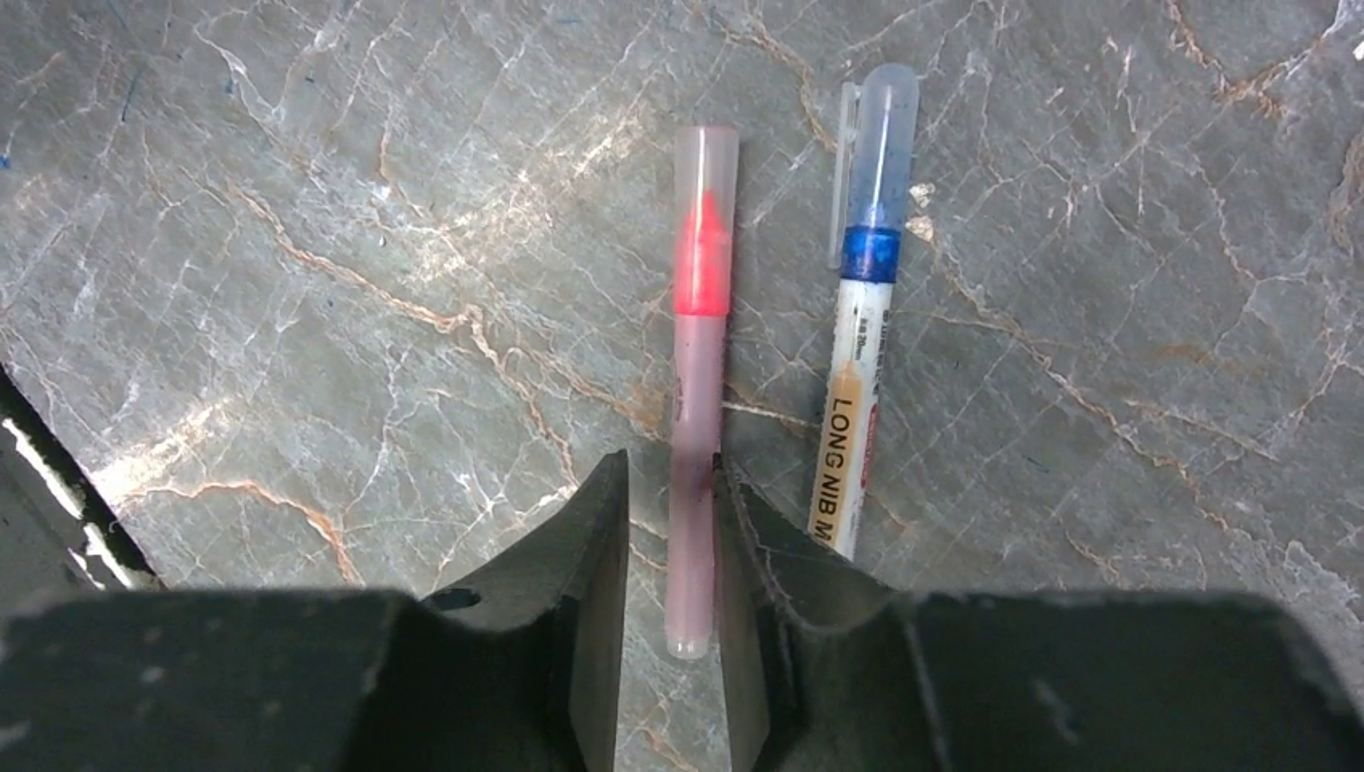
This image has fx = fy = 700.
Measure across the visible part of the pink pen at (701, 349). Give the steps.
Actual size ≈ 12.2 cm
Opposite edges: (695, 658), (706, 128)
Size in the image = √((706 - 695)² + (658 - 128)²) = 530 px
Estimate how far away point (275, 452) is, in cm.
17.2
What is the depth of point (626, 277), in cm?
15.8
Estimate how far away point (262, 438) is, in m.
0.172
